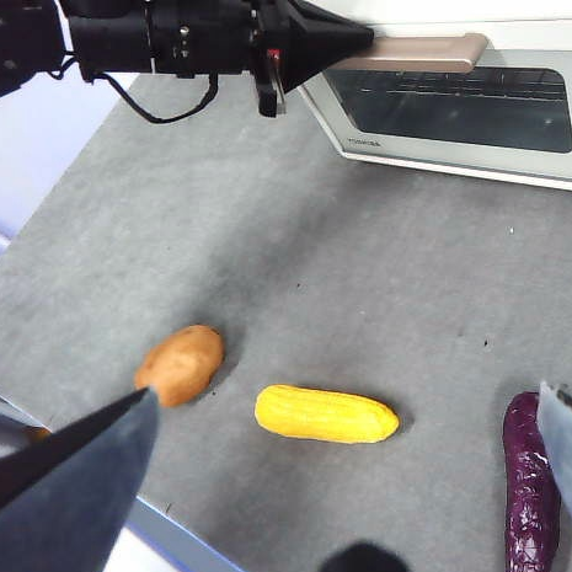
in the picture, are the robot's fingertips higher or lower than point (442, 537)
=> higher
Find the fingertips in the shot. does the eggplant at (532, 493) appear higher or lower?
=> lower
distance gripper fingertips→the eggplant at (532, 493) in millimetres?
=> 289
